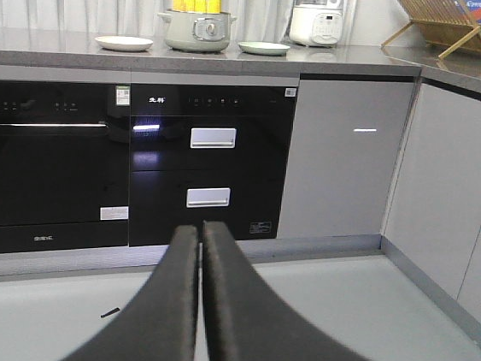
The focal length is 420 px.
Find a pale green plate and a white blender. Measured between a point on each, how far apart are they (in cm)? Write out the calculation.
Pale green plate: at (265, 48), depth ≈ 151.8 cm
White blender: at (320, 5), depth ≈ 188.3 cm
Offset across the image ≈ 40.8 cm
Depth offset = 188.3 − 151.8 = 36.5 cm
Distance = √(offset across the image² + depth offset²) = √(40.8² + 36.5²) = 54.7 cm
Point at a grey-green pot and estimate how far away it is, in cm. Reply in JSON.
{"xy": [197, 30], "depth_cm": 142.7}
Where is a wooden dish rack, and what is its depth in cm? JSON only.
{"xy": [437, 14], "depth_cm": 185.8}
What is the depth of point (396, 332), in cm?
139.4
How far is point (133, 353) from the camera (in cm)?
6.2
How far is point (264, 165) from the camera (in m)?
1.577
